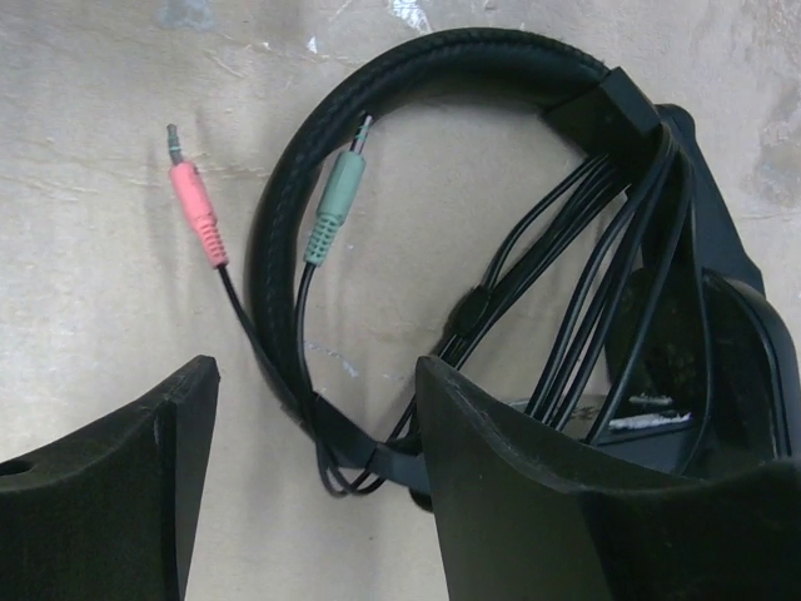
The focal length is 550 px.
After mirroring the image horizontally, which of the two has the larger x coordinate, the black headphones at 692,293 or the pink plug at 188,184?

the pink plug

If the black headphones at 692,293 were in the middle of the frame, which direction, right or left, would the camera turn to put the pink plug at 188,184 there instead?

left

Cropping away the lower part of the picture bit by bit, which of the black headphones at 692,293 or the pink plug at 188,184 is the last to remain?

the pink plug

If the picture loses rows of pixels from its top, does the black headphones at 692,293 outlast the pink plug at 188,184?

yes

